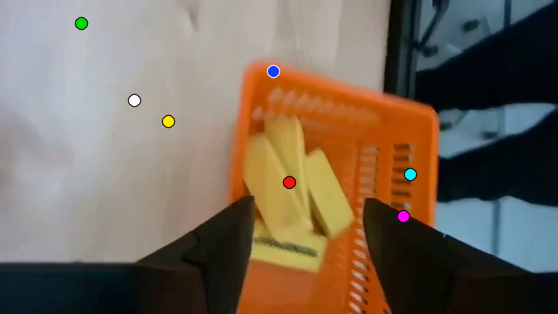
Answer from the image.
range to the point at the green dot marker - 5.6 inches
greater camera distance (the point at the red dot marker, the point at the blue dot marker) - the point at the red dot marker
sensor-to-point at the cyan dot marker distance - 6.7 inches
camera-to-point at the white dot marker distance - 5.9 inches
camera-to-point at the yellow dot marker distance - 6.2 inches
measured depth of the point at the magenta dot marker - 3.4 inches
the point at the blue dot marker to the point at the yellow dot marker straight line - 2.8 inches
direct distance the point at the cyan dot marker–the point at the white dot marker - 6.4 inches
